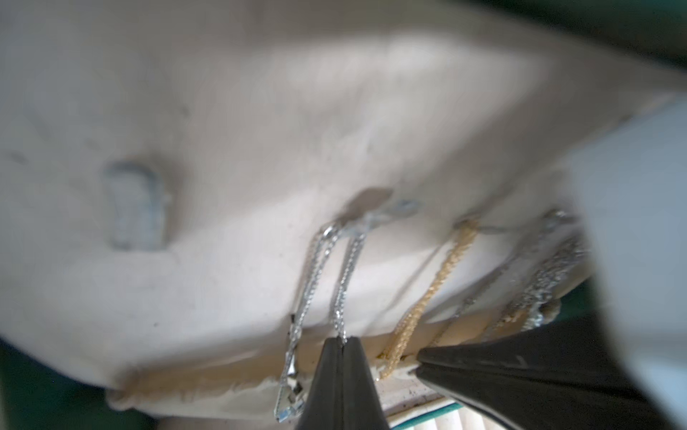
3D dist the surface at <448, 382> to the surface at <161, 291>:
107 millimeters
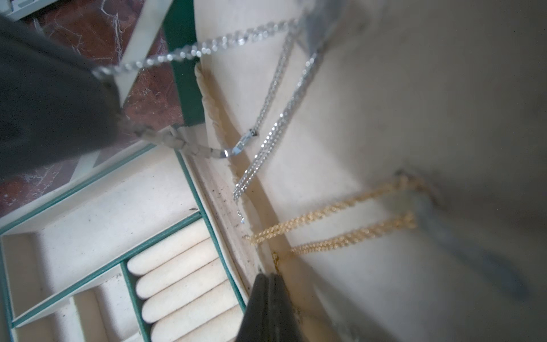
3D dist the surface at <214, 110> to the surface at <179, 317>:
135 millimeters
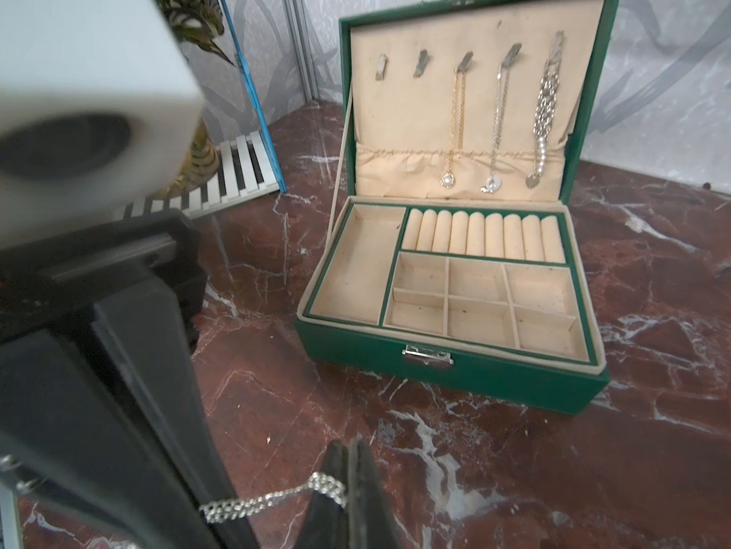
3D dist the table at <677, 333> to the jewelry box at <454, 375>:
205 millimeters
